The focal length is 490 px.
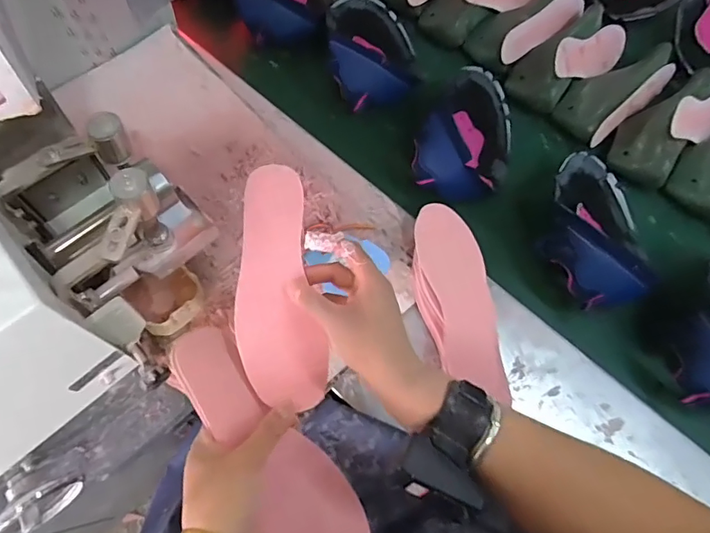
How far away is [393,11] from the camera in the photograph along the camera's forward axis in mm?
838

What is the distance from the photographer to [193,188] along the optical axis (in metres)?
0.64

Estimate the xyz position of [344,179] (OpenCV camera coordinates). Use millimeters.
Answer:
(-17, -124, 680)

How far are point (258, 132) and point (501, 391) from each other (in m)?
0.46

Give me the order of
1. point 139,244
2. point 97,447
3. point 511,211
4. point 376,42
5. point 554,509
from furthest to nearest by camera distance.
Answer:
1. point 376,42
2. point 511,211
3. point 97,447
4. point 139,244
5. point 554,509

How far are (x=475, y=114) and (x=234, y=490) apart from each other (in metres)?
0.63

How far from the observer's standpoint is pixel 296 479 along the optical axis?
0.41 meters

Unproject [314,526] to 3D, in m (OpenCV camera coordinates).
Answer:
(-0.033, 0.204, 0.397)

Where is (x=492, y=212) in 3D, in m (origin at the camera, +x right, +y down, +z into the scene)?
(0.194, -0.079, 0.713)

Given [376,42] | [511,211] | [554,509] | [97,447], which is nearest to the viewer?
[554,509]

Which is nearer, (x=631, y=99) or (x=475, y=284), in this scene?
(x=475, y=284)

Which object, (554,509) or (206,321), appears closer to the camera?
(554,509)

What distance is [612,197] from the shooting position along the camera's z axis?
74.6 cm

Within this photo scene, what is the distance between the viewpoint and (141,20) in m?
0.68

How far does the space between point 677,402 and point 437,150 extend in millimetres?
415

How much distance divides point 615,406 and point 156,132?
0.68 metres

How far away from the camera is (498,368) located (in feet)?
1.91

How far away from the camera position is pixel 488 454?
0.38 metres

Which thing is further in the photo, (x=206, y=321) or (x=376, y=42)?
(x=376, y=42)

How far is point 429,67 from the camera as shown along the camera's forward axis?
2.606 feet

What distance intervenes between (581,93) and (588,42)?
82mm

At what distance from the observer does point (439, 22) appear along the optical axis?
0.82m

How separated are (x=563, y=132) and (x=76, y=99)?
743mm
